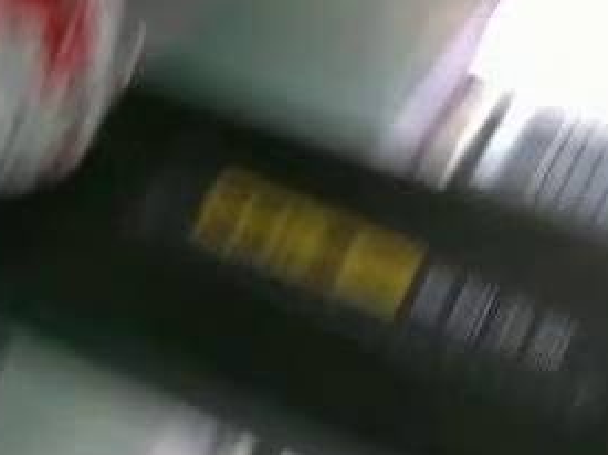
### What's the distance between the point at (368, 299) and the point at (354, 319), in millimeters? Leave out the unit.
11

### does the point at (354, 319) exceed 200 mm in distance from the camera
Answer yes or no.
yes

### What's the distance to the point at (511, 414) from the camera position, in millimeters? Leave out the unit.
328

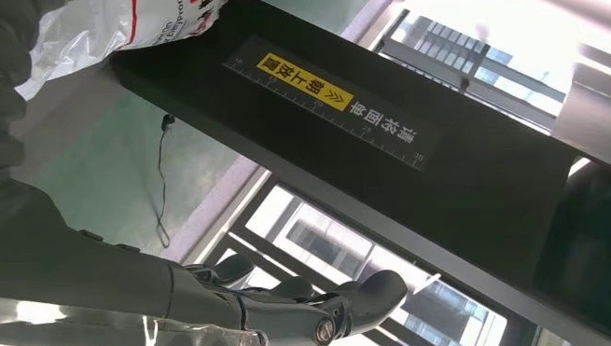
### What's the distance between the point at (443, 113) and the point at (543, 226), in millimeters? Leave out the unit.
123

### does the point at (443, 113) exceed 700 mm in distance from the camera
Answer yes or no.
no

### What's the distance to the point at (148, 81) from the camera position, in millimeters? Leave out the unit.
366

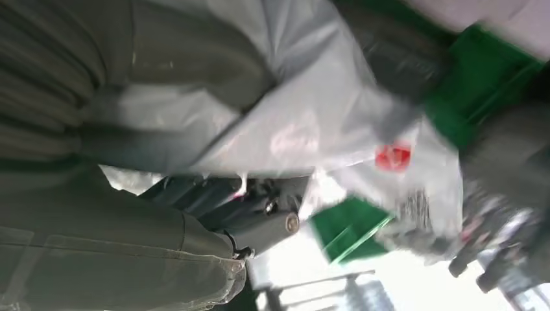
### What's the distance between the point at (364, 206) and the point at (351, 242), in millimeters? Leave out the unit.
61

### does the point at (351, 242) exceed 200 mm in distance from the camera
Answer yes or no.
yes

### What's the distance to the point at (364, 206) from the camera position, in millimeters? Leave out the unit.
426

